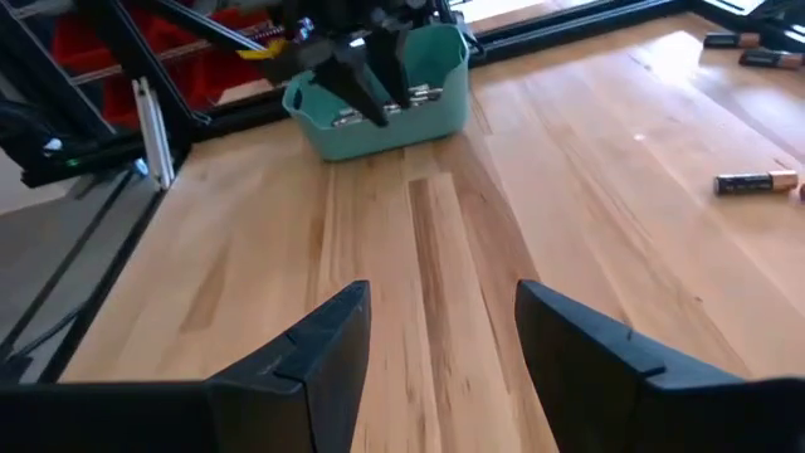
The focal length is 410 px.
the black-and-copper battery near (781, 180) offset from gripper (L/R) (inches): right: 10.3
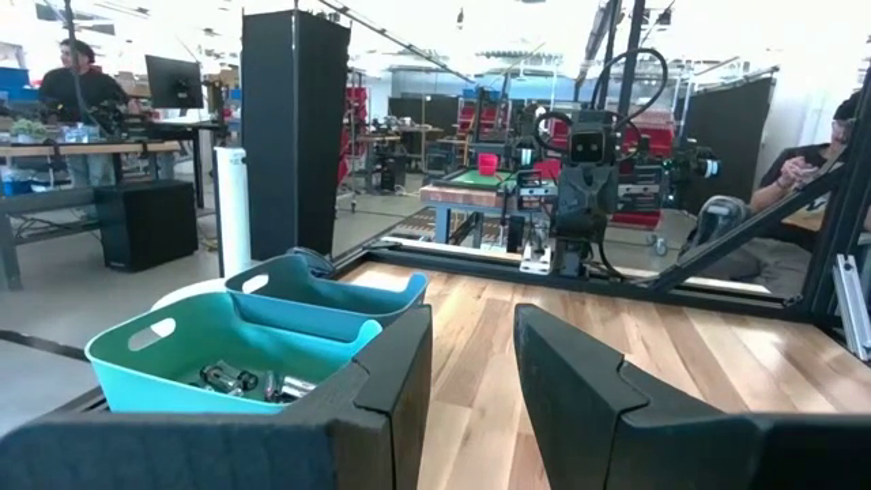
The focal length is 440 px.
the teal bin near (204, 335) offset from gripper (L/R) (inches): left: 9.3
